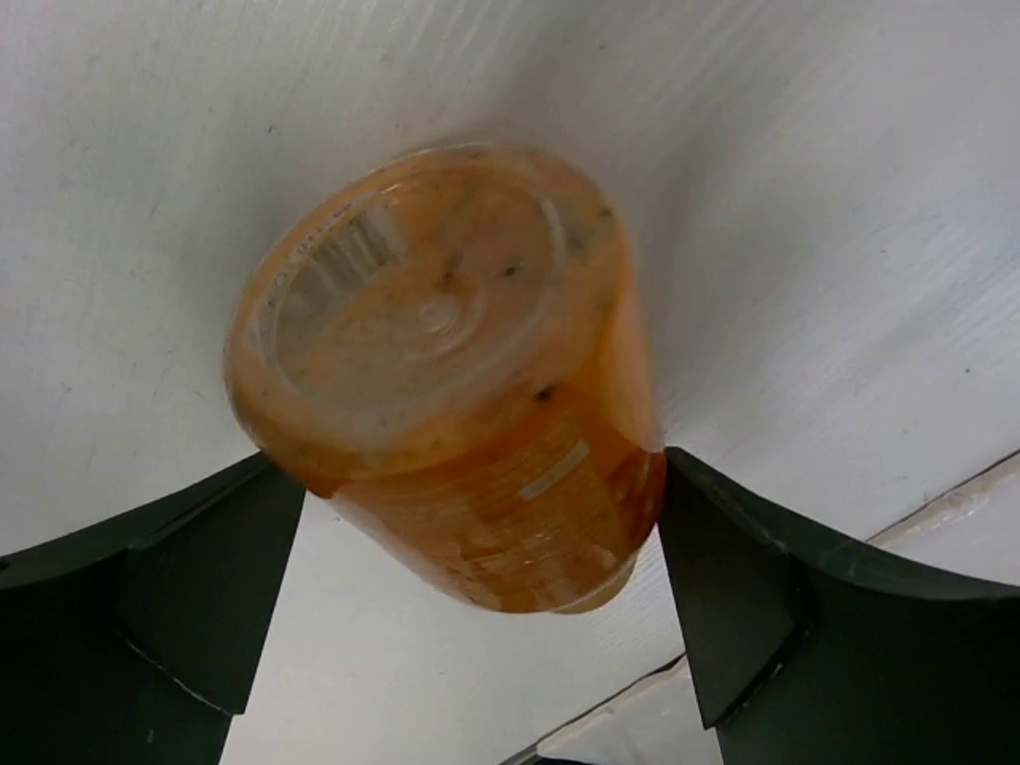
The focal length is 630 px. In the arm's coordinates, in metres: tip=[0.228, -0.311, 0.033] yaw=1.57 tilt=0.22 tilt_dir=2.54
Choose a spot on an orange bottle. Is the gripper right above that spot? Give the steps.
Orange bottle: pixel (462, 383)
Spot straight below the gripper: (475, 458)
Offset right in the image ≈ -0.004 m
Offset up in the image ≈ 0.051 m
Image right, in the arm's axes = (cos(yaw), sin(yaw)) = (cos(1.57), sin(1.57)) = (0.001, 1.000)
Image up, in the arm's axes = (-sin(yaw), cos(yaw)) = (-1.000, 0.001)
Move = offset right × image right + offset up × image up = -0.004 × (0.001, 1.000) + 0.051 × (-1.000, 0.001) = (-0.051, -0.004) m
New position = tip + move = (0.228, -0.311) + (-0.051, -0.004) = (0.177, -0.315) m
Distance to move = √((-0.051)² + (-0.004)²) = 0.051 m
Lined up (within 0.02 m)? 0.051 ≥ 0.02, so no
